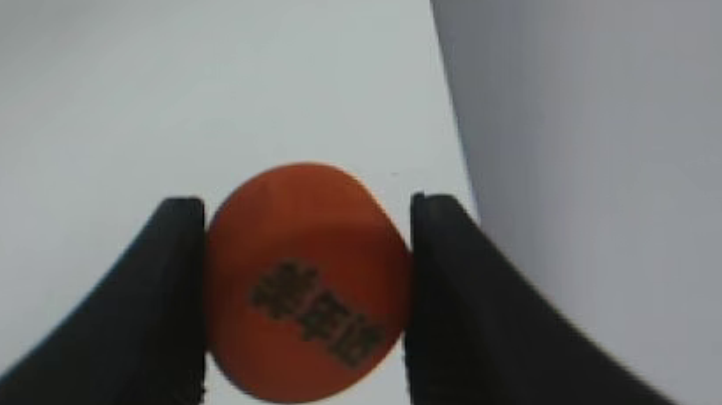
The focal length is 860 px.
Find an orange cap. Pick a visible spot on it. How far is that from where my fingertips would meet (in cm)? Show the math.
Where the fingertips would meet: at (310, 265), depth ≈ 12.1 cm
Orange cap: at (307, 284), depth ≈ 9.4 cm
Forward = object depth − fingertip depth = 9.4 − 12.1 = -2.7 cm
Right of the fingertips ≈ 0.0 cm
Down from the fingertips ≈ -0.4 cm
Straight-line distance = √(forward² + right² + down²) = √((-2.7)² + 0.0² + (-0.4)²) = 2.7 cm
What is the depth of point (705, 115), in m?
0.52
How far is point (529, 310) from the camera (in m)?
0.09
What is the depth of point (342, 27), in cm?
52.7
